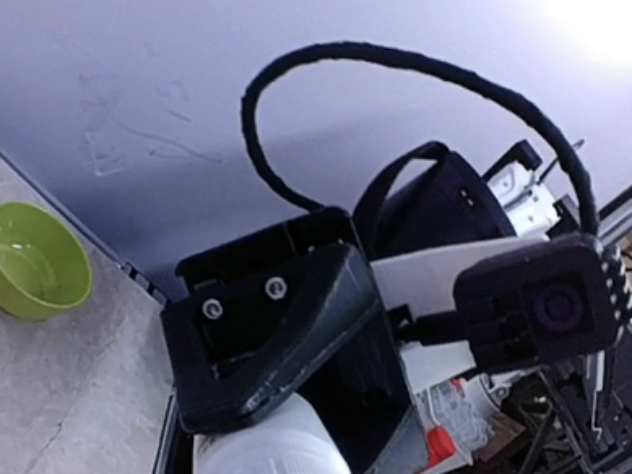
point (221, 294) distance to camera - 17 cm.
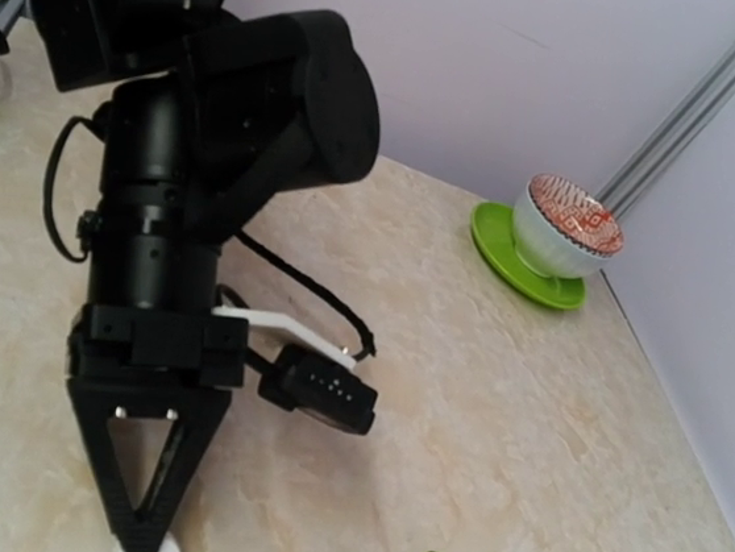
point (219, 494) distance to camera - 34 cm.
